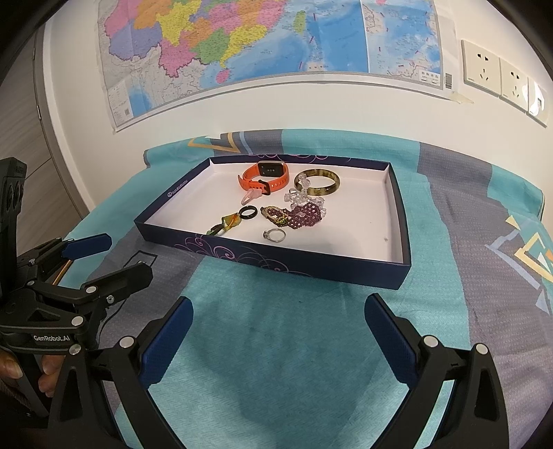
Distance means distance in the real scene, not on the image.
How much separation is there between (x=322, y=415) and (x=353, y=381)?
0.030 metres

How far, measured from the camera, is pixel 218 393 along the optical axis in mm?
111

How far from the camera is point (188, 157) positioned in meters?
0.467

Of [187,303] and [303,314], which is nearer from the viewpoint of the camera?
[187,303]

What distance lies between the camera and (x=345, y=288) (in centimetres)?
16.1

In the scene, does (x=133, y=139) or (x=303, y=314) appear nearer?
(x=303, y=314)

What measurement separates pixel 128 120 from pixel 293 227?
0.663 metres

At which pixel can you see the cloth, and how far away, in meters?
(277,345), 0.135 meters

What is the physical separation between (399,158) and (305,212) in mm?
231

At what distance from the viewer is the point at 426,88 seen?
8.61 inches

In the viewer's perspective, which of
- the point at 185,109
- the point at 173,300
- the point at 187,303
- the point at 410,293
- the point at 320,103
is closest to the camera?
the point at 187,303

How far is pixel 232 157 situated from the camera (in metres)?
0.334

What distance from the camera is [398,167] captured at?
1.030 feet

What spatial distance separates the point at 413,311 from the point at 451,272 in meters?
0.065

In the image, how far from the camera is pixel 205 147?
439mm

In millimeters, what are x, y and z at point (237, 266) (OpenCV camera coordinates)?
(-37, 26, 193)

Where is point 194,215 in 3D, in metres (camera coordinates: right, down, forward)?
(-0.112, -0.032, 0.266)

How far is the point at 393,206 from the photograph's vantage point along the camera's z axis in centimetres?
21.0
